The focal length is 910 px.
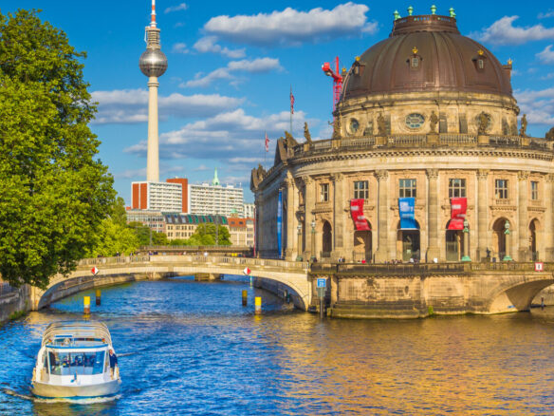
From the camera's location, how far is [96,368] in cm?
4761

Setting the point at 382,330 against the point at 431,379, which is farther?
the point at 382,330

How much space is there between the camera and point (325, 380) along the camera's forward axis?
51.9 m

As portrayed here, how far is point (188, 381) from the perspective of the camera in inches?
2021

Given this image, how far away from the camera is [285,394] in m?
47.8

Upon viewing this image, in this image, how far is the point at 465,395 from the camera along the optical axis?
4757 centimetres

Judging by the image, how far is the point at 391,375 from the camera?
5329 centimetres

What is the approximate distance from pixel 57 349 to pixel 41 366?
4.32 ft

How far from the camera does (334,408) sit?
44427 mm

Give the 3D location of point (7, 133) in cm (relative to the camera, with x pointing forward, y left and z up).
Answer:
(4826, 1435, 396)

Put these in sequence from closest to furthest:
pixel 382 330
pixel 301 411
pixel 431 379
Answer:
1. pixel 301 411
2. pixel 431 379
3. pixel 382 330

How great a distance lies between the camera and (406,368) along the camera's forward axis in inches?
2202

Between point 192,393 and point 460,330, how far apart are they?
33286 mm

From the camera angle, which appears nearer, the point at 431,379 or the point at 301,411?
the point at 301,411

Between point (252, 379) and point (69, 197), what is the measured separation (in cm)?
1472

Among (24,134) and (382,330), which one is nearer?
(24,134)

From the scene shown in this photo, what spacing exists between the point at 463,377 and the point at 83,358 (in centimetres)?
2156

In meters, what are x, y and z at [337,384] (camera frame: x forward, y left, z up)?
(50.78, -3.34, -9.76)

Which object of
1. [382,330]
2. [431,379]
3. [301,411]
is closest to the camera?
[301,411]

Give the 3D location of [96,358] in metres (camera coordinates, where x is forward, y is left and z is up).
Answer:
(48.10, 9.54, -7.93)

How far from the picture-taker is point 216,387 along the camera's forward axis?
49.8 metres

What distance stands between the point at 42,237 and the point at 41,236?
0.08 meters

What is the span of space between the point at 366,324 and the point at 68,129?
34.2 meters
